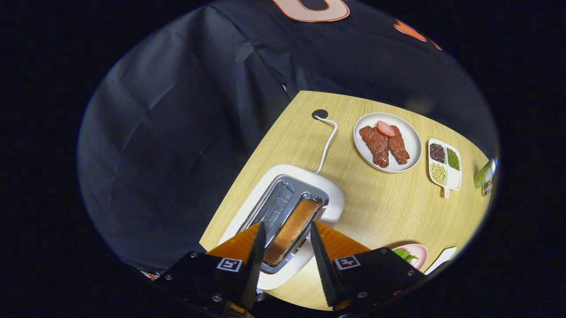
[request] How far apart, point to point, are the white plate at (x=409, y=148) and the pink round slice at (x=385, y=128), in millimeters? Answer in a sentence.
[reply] Measured in 3D, the distance from the white plate at (x=409, y=148) to the pink round slice at (x=385, y=128) is 96 mm.
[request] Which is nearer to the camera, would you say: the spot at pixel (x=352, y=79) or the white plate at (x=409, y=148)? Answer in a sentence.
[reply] In the comparison between the spot at pixel (x=352, y=79) and the white plate at (x=409, y=148), the closer to the camera is the white plate at (x=409, y=148).
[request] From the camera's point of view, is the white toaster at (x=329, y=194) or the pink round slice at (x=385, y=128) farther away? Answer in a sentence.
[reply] Of the pair the pink round slice at (x=385, y=128) and the white toaster at (x=329, y=194), the one farther out is the pink round slice.
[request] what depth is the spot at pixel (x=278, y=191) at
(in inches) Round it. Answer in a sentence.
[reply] Relative to the camera, the spot at pixel (x=278, y=191) sits at a depth of 8 in.
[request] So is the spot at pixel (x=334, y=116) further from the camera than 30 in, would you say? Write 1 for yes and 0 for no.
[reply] 0
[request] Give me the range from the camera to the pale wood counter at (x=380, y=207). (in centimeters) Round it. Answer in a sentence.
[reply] The depth of the pale wood counter at (x=380, y=207) is 27 cm.
